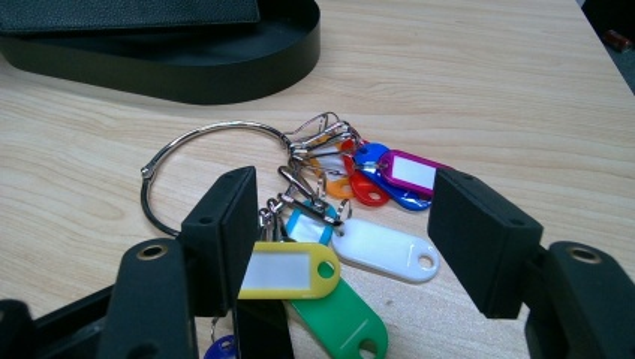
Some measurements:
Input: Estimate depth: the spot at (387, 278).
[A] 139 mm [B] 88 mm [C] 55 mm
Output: A
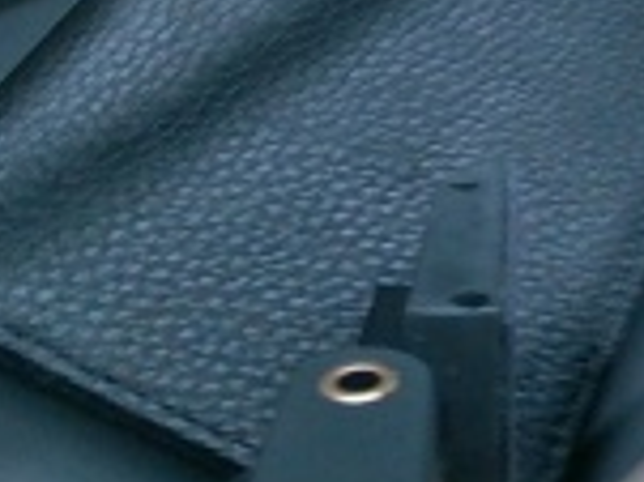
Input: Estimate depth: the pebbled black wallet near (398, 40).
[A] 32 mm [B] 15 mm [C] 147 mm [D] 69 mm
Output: C
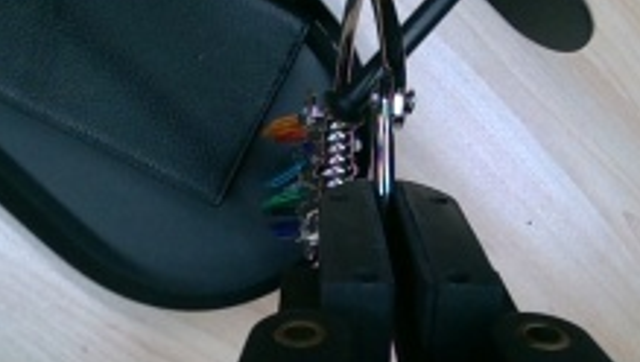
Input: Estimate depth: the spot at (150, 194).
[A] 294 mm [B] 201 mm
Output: A
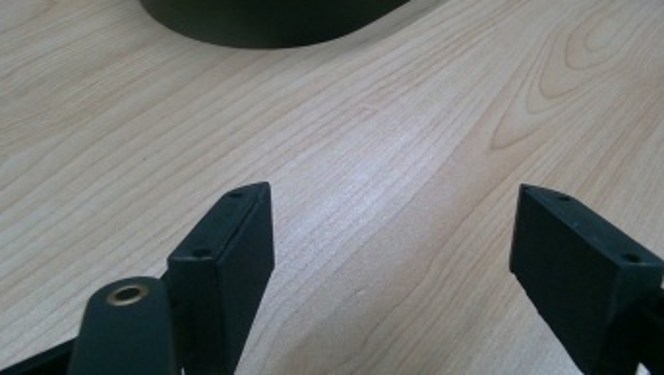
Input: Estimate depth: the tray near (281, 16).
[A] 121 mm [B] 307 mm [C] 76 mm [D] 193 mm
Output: D
